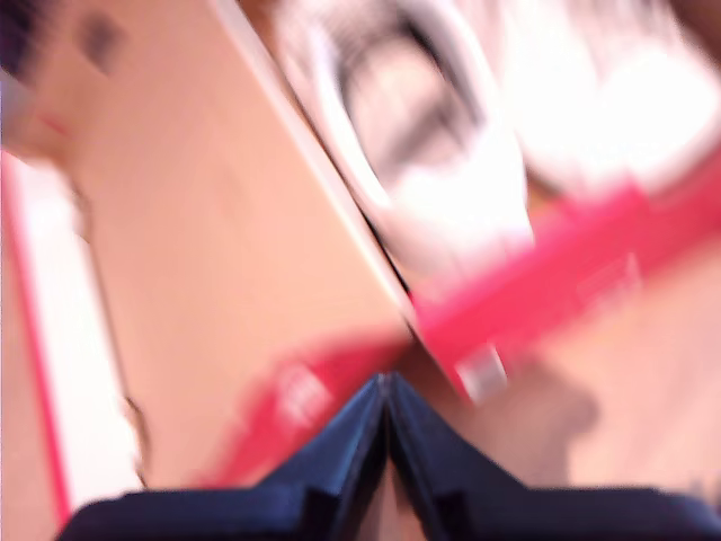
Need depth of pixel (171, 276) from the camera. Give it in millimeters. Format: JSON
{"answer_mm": 278}
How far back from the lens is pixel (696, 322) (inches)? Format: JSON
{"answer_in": 9.5}
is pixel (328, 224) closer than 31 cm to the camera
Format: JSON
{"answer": true}
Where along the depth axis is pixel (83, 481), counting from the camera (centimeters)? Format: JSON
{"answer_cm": 25.6}
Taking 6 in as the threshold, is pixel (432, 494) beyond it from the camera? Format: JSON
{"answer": false}
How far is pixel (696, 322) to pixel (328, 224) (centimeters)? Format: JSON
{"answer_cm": 17.9}
